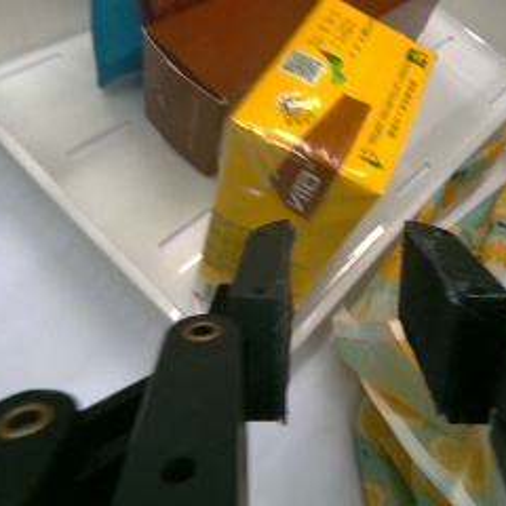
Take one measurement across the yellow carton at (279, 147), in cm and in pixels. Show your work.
Actual size ~ 4.0 cm
Edge pixels: (228, 120), (375, 197)
Size in the image = sqrt((375 - 228)**2 + (197 - 120)**2) = 166 px
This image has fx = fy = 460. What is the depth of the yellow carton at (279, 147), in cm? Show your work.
Distance from the camera = focal length * actual size / size in the image = 460 * 4.0 / 166 = 11.1 cm
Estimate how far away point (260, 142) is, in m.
0.110
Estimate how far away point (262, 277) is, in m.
0.081
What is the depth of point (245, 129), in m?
0.109
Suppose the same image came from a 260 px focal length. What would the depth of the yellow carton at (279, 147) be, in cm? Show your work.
Distance from the camera = focal length * actual size / size in the image = 260 * 4.0 / 166 = 6.3 cm
